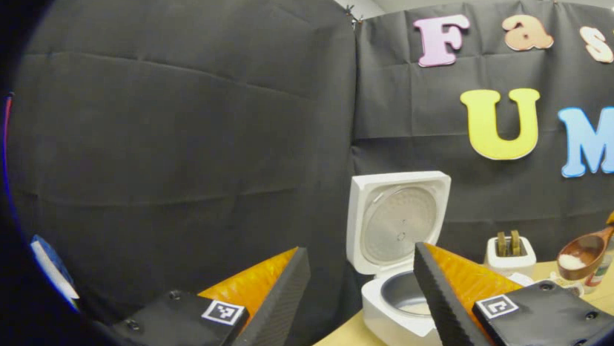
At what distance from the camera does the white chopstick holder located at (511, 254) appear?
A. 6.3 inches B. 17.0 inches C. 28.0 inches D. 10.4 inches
B
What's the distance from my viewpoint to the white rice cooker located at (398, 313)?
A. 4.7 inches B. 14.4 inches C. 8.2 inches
B
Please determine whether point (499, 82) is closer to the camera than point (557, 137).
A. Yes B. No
B
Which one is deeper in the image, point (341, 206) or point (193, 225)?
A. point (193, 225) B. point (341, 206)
B
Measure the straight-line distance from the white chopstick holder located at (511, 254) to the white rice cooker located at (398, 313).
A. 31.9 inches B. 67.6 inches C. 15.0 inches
C
